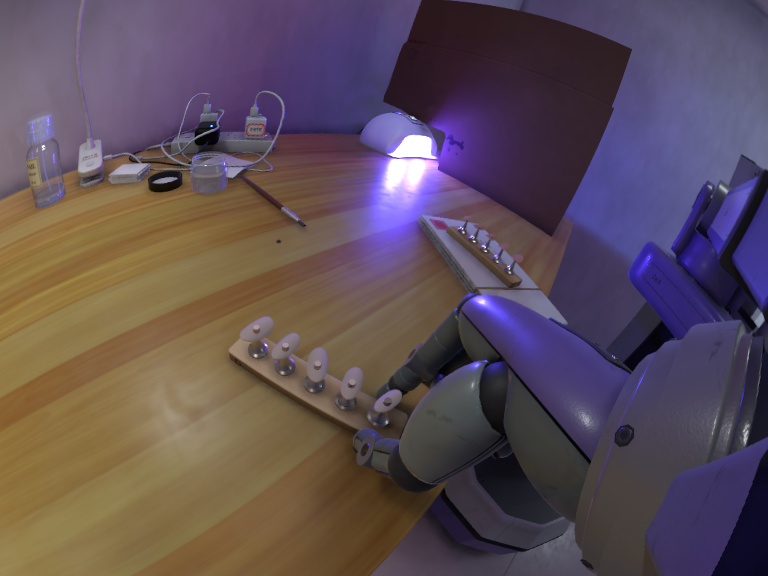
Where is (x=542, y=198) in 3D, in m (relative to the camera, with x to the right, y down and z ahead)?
(0.357, -0.202, 0.578)

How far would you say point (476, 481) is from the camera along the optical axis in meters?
0.60

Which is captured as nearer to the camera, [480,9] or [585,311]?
[480,9]

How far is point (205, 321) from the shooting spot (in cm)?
18.8

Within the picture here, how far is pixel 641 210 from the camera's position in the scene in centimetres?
107.4

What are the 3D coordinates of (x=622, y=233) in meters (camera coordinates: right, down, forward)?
(1.264, -0.289, 1.185)

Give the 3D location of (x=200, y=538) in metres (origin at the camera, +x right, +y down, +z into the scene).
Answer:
(-0.089, 0.121, 0.085)

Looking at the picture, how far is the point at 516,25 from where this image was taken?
44.3 cm

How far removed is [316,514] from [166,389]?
0.376 ft

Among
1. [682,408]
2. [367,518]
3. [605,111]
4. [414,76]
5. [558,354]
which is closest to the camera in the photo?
[682,408]

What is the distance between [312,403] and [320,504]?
0.06m

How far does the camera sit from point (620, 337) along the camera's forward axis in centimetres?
59.6

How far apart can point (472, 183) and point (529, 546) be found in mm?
987

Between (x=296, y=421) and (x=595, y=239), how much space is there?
1.69 m

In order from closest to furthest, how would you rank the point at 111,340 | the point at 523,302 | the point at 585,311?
the point at 111,340
the point at 523,302
the point at 585,311

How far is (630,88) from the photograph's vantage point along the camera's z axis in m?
0.86

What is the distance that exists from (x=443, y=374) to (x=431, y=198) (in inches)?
17.05

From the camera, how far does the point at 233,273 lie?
234 mm

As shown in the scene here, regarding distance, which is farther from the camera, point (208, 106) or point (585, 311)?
point (585, 311)

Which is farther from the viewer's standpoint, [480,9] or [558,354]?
[480,9]

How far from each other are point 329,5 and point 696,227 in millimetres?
937

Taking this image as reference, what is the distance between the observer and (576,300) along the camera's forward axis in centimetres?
147.7

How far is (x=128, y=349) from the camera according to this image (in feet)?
0.48
